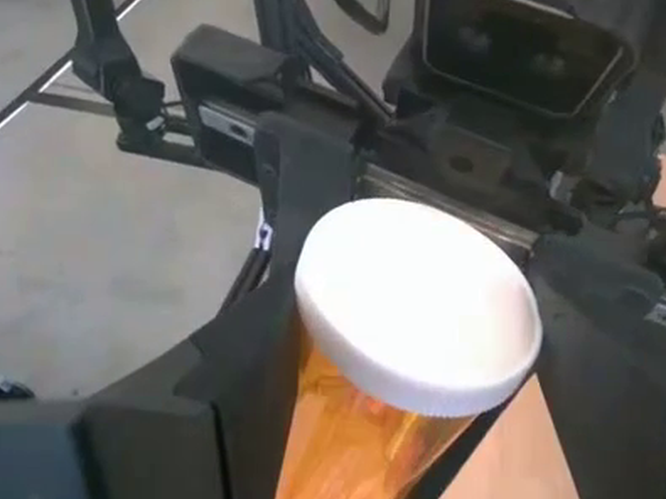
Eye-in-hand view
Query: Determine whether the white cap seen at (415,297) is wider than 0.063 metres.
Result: no
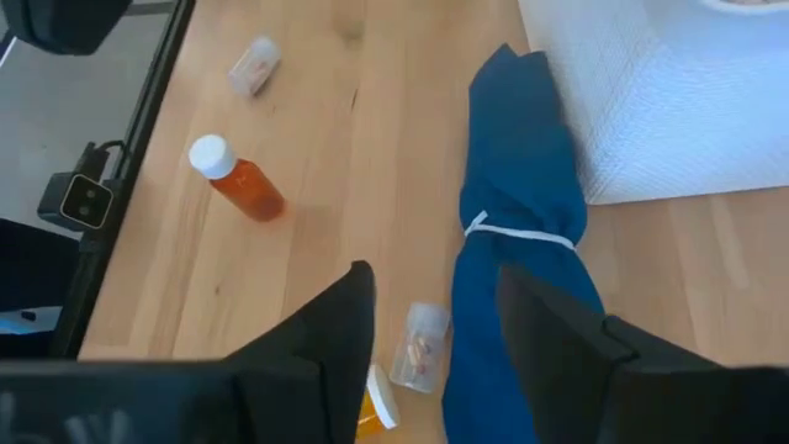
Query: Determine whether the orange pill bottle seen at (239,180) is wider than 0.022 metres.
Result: yes
